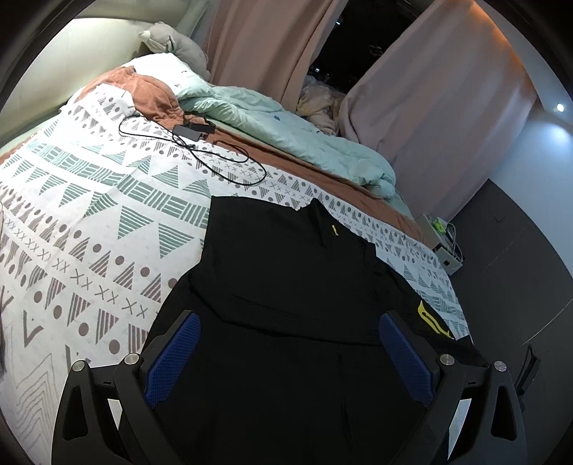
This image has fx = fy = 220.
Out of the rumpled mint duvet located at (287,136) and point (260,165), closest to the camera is point (260,165).
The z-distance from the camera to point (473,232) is 139.2 cm.
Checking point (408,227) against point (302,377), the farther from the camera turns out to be point (408,227).
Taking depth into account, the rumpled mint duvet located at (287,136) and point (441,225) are 133.9 cm apart.
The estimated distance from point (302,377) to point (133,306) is 23.5 cm.
